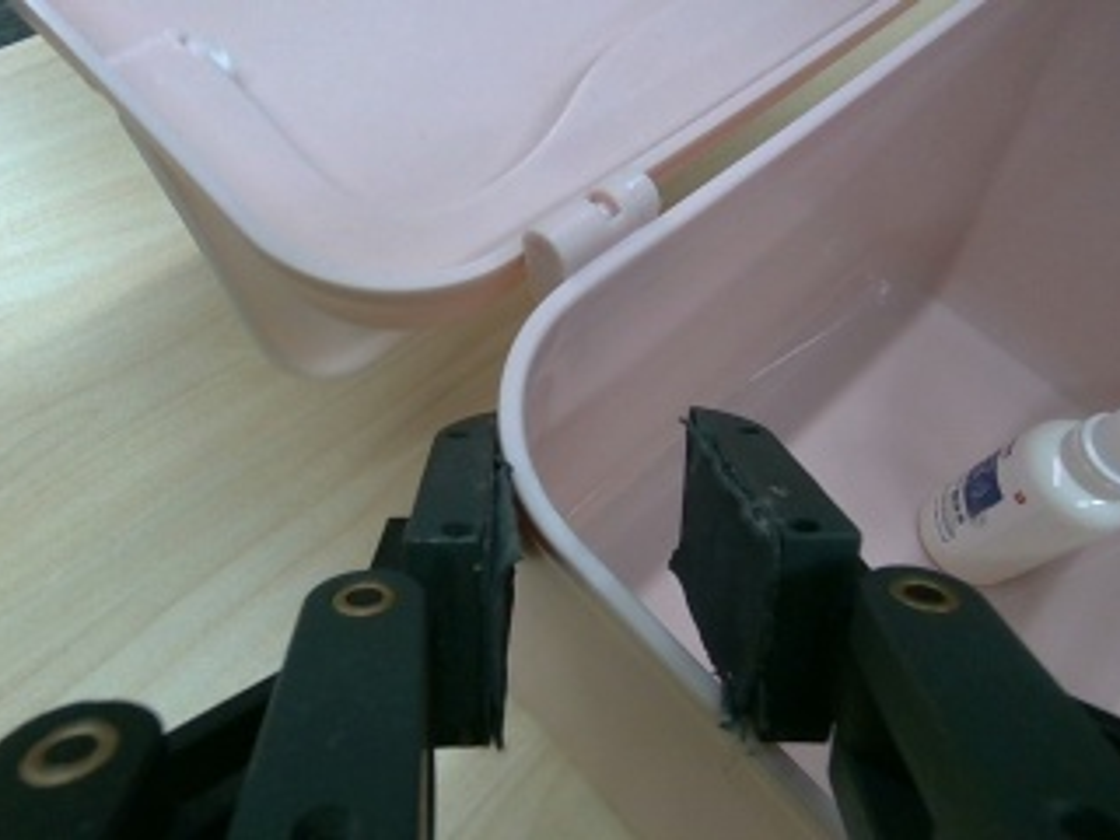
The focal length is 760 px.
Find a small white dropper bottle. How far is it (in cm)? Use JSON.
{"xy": [1065, 484], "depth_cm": 18.1}
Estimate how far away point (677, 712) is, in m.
0.090
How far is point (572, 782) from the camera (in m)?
0.189
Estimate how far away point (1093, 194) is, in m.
0.219
